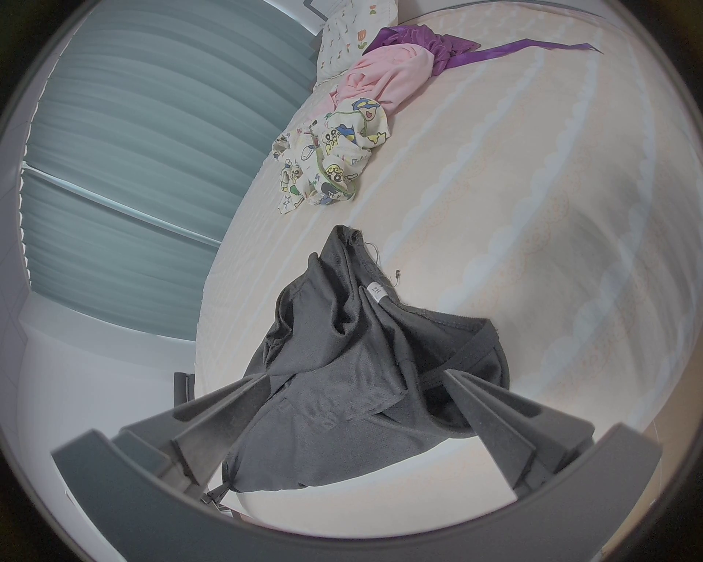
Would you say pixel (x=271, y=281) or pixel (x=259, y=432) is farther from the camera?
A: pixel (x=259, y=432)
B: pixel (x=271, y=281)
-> B
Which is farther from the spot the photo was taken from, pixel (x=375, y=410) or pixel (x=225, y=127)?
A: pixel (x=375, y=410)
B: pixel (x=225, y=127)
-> B
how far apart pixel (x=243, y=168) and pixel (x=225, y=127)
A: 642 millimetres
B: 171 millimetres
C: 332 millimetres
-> C
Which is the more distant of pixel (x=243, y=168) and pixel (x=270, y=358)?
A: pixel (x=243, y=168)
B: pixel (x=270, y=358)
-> A
